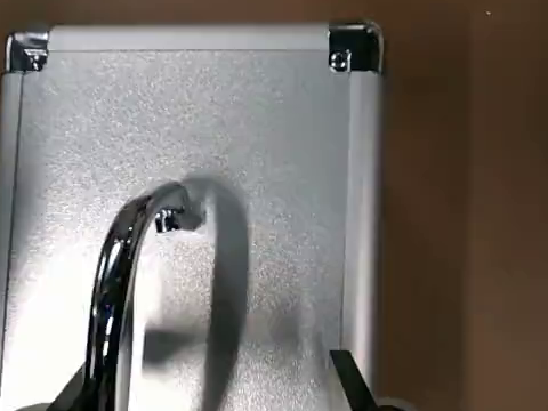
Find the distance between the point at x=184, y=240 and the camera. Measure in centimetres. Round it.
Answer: About 17 cm.
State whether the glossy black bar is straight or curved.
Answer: Curved
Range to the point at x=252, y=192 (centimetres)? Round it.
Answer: About 17 cm.
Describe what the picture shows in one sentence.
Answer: A silver, textured panel with a metal frame and shiny corner pieces lies against a brown surface, with a glossy black curved bar in front of it casting a shadow.
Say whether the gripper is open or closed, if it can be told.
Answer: Can't tell for sure from this view
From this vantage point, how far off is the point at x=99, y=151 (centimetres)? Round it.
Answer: About 17 cm.
